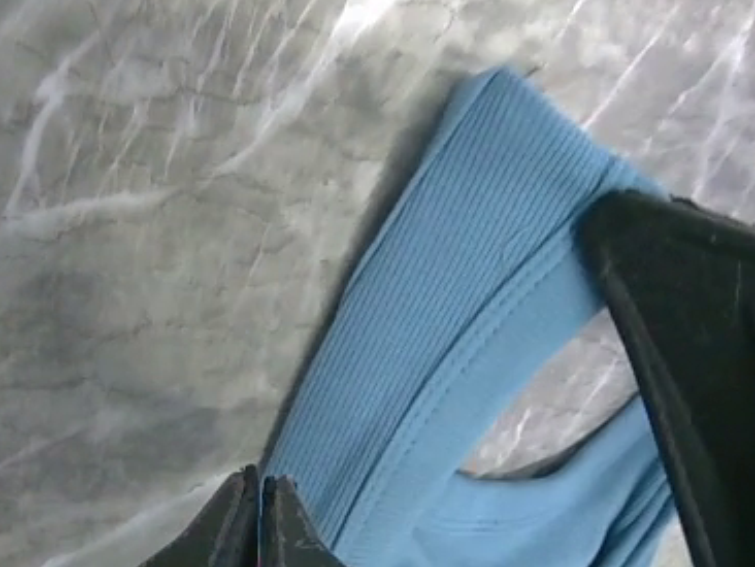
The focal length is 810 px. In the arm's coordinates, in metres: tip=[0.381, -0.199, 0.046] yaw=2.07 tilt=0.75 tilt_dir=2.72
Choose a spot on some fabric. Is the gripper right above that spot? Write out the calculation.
Fabric: pixel (471, 289)
Where the gripper would land: (175, 424)
Offset right in the image ≈ 0.062 m
Offset up in the image ≈ 0.024 m
Image right, in the arm's axes = (cos(yaw), sin(yaw)) = (cos(2.07), sin(2.07)) = (-0.479, 0.878)
Image up, in the arm's axes = (-sin(yaw), cos(yaw)) = (-0.878, -0.479)
Move = offset right × image right + offset up × image up = 0.062 × (-0.479, 0.878) + 0.024 × (-0.878, -0.479) = (-0.051, 0.043) m
Target = tip + move = (0.381, -0.199) + (-0.051, 0.043) = (0.330, -0.156) m
Distance to move = √((-0.051)² + 0.043²) = 0.067 m
Lined up (within 0.02 m)? 0.067 ≥ 0.02, so no
